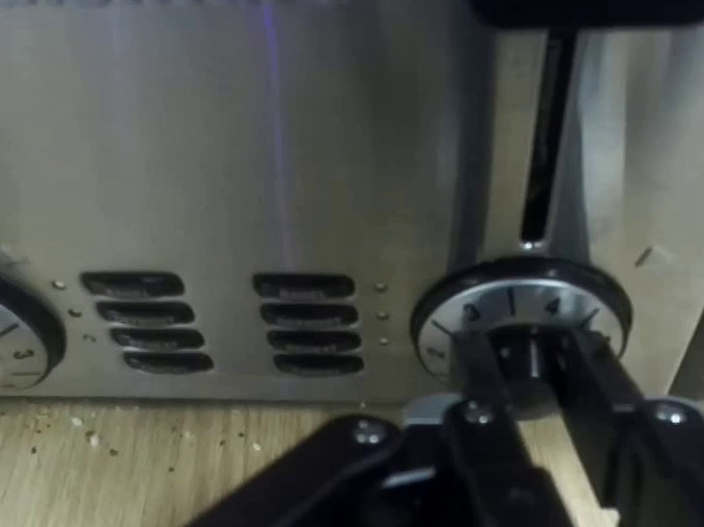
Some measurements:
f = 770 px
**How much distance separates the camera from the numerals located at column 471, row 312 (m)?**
Roughly 0.165 m

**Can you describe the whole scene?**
A black gripper reaches in from the bottom right and has its fingers around the right-hand numbered dial of a brushed-metal toaster. Two columns of dark oval buttons sit between that dial and another one partly cut off at the left edge. The toaster stands on a light wood-look surface with crumbs scattered in front of it.

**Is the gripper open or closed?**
Partly closed, around a knob

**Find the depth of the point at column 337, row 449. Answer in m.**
Roughly 0.115 m

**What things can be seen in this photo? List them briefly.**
Toaster, dials, buttons, gripper, crumbs, wooden surface

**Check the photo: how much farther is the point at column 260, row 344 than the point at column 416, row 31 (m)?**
Roughly 0.070 m

